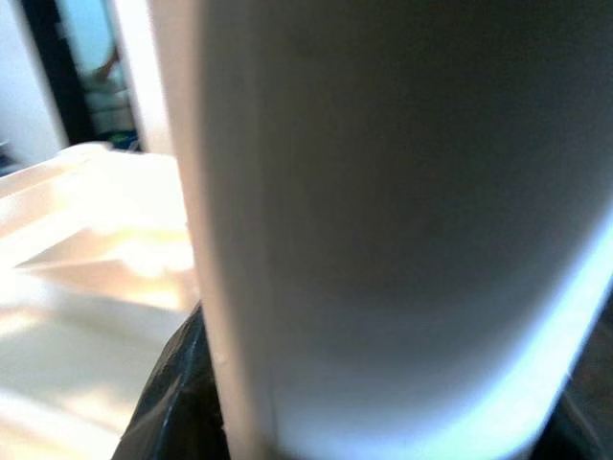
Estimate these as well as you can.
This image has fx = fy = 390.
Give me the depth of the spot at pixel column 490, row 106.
roughly 4.1 cm
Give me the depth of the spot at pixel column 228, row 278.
roughly 5.6 cm
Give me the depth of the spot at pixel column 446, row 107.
roughly 4.1 cm
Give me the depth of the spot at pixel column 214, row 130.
roughly 4.7 cm
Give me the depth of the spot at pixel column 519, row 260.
roughly 4.8 cm
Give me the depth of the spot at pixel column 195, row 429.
roughly 5.8 cm
